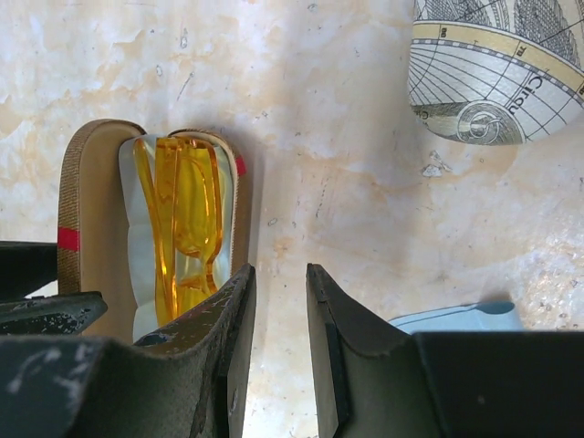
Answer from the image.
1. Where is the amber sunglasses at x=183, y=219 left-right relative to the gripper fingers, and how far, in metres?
That's 0.051 m left.
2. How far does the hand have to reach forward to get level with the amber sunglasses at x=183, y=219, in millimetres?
38 mm forward.
